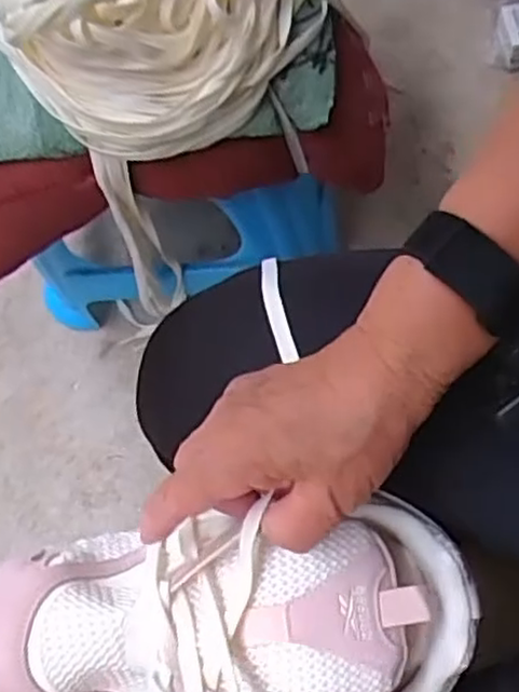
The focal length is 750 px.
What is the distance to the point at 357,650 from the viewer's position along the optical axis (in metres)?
0.314

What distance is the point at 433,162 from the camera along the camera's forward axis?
0.808 meters

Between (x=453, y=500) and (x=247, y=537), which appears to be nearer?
(x=247, y=537)

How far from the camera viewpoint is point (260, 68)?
0.493 m

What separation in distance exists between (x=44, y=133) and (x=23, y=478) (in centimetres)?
38.9

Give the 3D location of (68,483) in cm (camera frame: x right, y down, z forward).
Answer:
(-19.0, 13.9, 77.2)

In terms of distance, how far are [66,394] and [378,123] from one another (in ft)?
1.417

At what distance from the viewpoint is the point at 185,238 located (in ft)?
2.753

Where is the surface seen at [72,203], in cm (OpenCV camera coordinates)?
(-12.9, -9.8, 53.9)

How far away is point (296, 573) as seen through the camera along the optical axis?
327 millimetres

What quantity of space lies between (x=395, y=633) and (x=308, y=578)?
1.73 inches

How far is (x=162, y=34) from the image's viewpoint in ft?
1.609

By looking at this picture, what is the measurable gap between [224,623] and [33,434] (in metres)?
0.516

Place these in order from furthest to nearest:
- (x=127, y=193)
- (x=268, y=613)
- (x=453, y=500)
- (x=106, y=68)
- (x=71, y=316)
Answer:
(x=71, y=316) → (x=127, y=193) → (x=106, y=68) → (x=453, y=500) → (x=268, y=613)

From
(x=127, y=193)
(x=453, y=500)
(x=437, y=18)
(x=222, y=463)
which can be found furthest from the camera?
(x=437, y=18)

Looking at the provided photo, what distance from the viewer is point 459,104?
85.4 cm

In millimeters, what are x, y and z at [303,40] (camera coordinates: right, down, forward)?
(31, -207, 516)

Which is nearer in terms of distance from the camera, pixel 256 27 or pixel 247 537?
pixel 247 537

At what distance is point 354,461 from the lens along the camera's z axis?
28.3 cm

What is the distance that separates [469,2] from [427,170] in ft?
0.789

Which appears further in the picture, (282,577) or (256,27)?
(256,27)

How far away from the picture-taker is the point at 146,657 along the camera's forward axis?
0.327 m

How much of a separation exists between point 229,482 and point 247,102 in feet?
0.958
